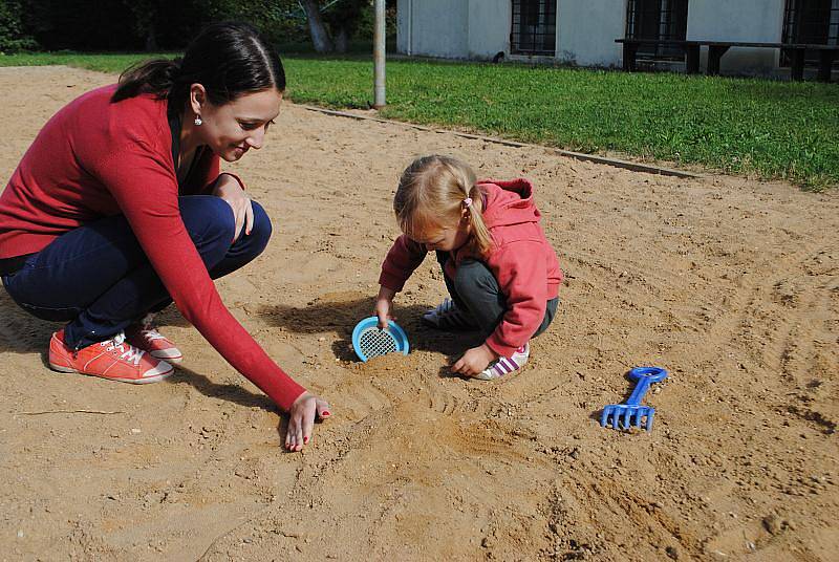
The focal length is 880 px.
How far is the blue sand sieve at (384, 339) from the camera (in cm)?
356.6
